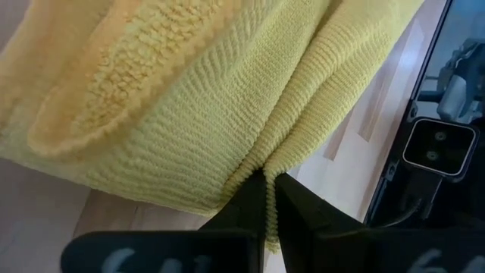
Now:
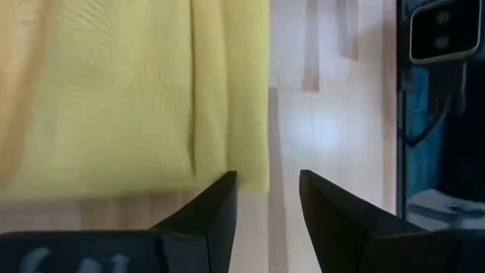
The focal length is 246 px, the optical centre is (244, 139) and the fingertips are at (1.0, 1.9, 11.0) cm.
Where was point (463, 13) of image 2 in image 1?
[457, 140]
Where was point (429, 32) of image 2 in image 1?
[425, 142]
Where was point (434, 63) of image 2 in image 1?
[419, 169]
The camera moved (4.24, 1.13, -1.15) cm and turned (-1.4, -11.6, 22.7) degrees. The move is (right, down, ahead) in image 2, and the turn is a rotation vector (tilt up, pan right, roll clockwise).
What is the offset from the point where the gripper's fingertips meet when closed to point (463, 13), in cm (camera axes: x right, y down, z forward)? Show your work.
Match in image 1: (457, 140)
Lens distortion: small
Without the rotation = (457, 140) rotated by (1.4, 11.6, -22.7) degrees = (541, 20)
Disparity in x = 541 - 463 = 78 px
Pixels from centre = 541 - 244 = 297 px
Depth = (focal length * move right - pixels from centre * move ahead) / disparity = (246 * 4.24 - 297 * (-1.15)) / 78 = (1043.04 - (-341.55)) / 78 = 1384.59 / 78 = 17.8 cm
Right of the camera = (x - centre x) * depth / focal length = (463 - 244) * 17.8 / 246 = 15.8 cm
Down from the camera = (y - centre y) * depth / focal length = (13 - 139) * 17.8 / 246 = -9.1 cm
Offset = (right, down, depth) - fingertips = (15.8, -9.1, 17.8) - (1.0, 1.9, 11.0) = (14.8, -11.0, 6.8) cm
Between the fingers? no
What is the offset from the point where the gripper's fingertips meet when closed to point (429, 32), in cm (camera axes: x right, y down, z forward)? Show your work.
Match in image 1: (425, 142)
Lens distortion: small
Without the rotation = (425, 142) rotated by (1.4, 11.6, -22.7) degrees = (498, 41)
Disparity in x = 498 - 429 = 69 px
Pixels from centre = 498 - 244 = 254 px
Depth = (focal length * move right - pixels from centre * move ahead) / disparity = (246 * 4.24 - 254 * (-1.15)) / 69 = (1043.04 - (-292.1)) / 69 = 1335.14 / 69 = 19.3 cm
Right of the camera: about 14.7 cm
Down from the camera: about -8.5 cm
Offset = (right, down, depth) - fingertips = (14.7, -8.5, 19.3) - (1.0, 1.9, 11.0) = (13.7, -10.4, 8.3) cm
Between the fingers? no
